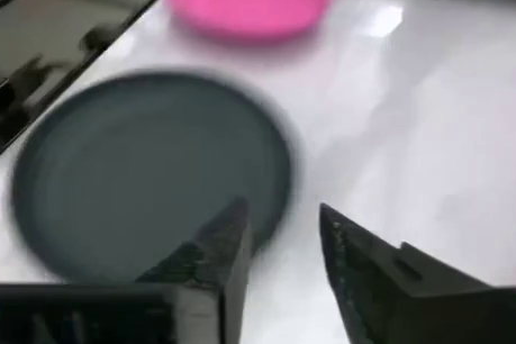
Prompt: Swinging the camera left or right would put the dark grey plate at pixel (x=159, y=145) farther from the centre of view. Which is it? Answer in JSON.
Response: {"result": "right"}

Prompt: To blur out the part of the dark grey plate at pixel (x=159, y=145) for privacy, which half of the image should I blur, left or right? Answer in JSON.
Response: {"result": "left"}

